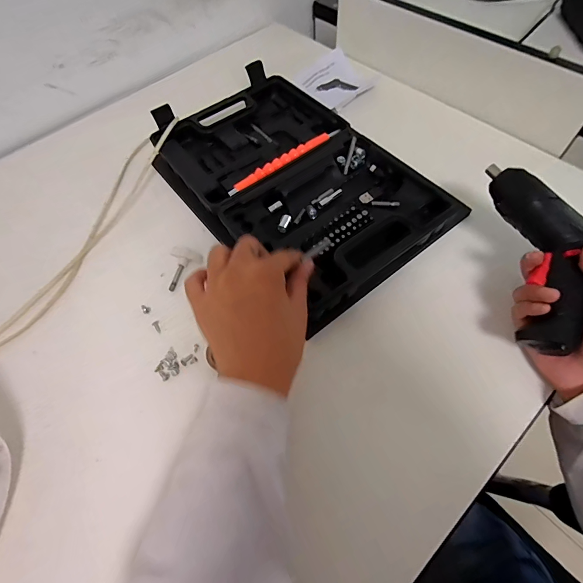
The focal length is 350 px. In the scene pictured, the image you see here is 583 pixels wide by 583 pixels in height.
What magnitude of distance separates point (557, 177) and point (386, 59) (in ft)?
0.99

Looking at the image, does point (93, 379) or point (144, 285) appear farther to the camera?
point (144, 285)

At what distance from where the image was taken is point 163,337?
1.162 ft

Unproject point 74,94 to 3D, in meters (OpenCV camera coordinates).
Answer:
(-0.319, -0.290, 0.517)

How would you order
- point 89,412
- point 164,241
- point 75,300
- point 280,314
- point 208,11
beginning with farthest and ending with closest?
1. point 208,11
2. point 164,241
3. point 75,300
4. point 89,412
5. point 280,314

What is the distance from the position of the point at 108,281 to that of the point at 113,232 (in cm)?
6.9

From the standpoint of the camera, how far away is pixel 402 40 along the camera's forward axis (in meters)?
0.51

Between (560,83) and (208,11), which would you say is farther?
(208,11)

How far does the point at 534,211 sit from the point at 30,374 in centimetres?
49.3

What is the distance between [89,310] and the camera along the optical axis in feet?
1.20

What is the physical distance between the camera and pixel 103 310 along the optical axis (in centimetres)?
36.7

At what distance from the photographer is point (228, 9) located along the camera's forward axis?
589 millimetres

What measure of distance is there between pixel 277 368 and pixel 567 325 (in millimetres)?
234

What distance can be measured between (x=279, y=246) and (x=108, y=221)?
0.732 feet

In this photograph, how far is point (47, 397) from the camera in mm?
330

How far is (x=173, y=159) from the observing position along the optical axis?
1.421 ft

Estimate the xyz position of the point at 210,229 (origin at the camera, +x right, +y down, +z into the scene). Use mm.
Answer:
(-98, -75, 424)

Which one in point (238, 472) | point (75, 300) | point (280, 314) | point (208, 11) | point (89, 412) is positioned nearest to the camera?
point (238, 472)

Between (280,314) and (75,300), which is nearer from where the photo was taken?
(280,314)

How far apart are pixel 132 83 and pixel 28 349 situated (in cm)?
44.3

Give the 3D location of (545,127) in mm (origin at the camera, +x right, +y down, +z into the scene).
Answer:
(318, -206, 442)

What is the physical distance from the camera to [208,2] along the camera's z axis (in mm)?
566

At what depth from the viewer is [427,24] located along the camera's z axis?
18.67 inches
